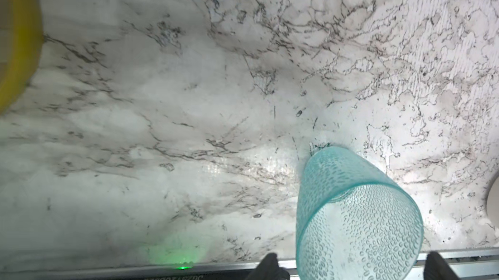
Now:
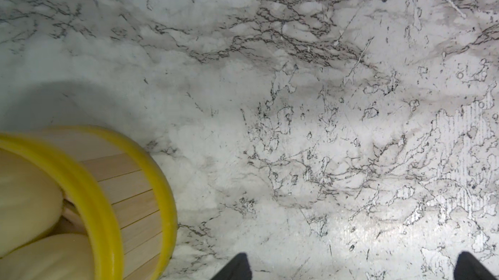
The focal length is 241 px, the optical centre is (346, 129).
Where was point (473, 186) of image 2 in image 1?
[424, 73]
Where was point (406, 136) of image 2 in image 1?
[377, 2]
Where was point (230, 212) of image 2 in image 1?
[140, 37]
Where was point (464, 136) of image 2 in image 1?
[428, 21]
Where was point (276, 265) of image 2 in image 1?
[204, 120]
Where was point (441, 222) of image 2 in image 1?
[390, 102]
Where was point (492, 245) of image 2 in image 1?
[426, 132]
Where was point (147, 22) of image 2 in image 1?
out of view
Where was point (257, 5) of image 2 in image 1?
out of view
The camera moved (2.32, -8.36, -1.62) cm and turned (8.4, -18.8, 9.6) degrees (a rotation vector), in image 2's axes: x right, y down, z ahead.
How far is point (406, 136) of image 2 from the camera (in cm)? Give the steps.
In image 1: (377, 2)
Lens distortion: small, but non-square pixels can throw off triangulation
Estimated depth ≈ 21.2 cm
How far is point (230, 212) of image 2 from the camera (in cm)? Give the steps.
In image 1: (140, 37)
Lens distortion: small, but non-square pixels can throw off triangulation
Estimated depth ≈ 22.1 cm
